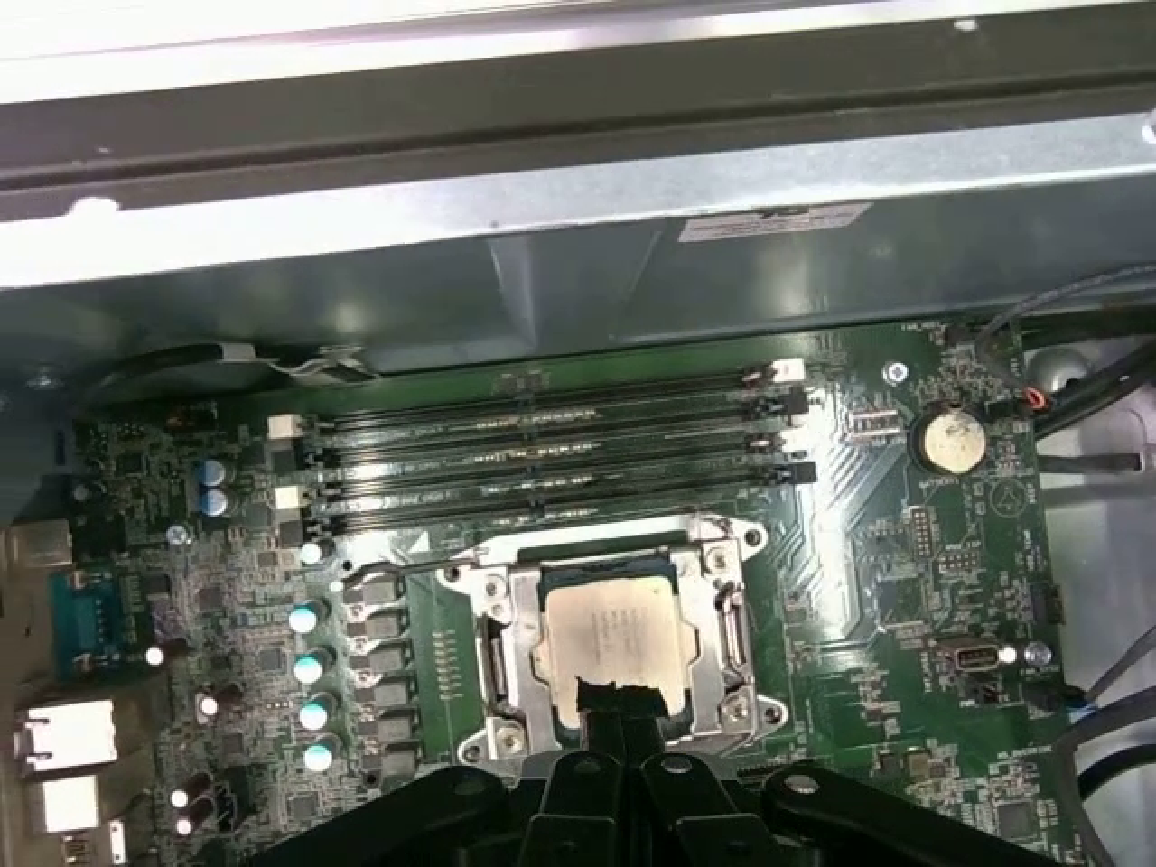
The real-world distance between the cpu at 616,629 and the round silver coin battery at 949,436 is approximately 12.0cm.
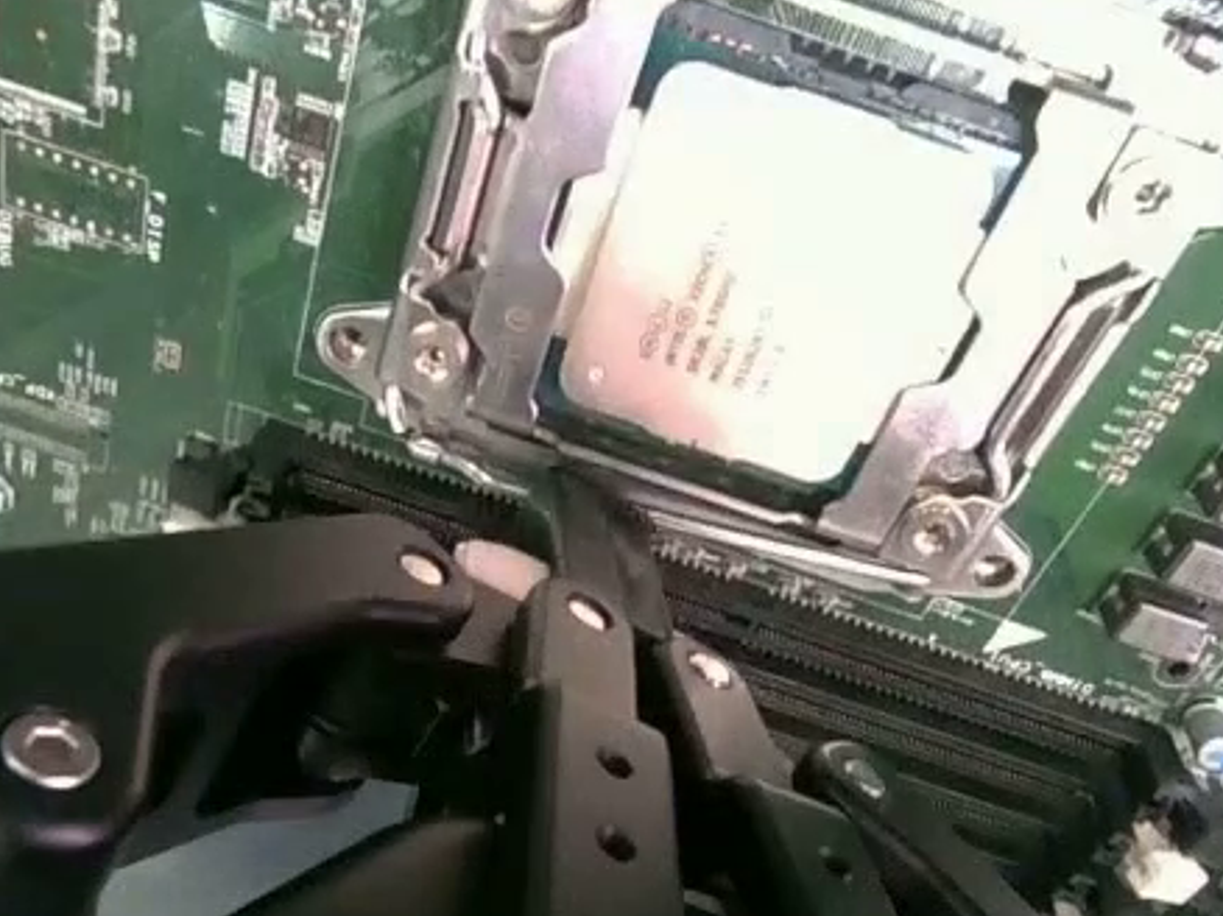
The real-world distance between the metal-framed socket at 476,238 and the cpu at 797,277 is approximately 3.9cm.
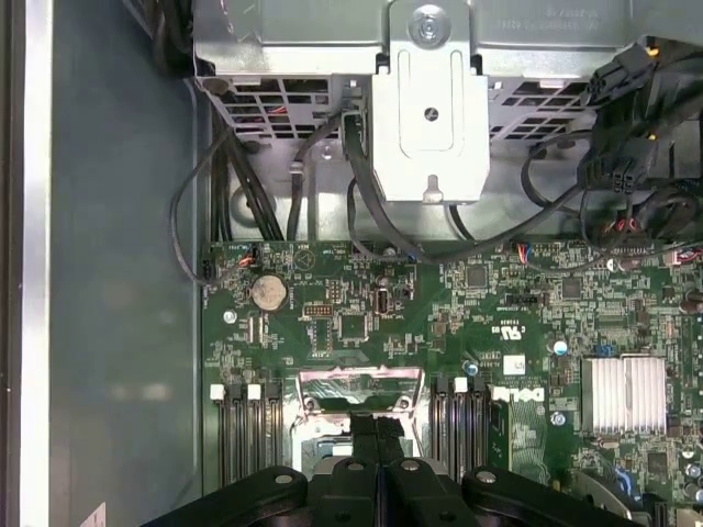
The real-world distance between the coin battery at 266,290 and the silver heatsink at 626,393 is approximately 22.0cm.
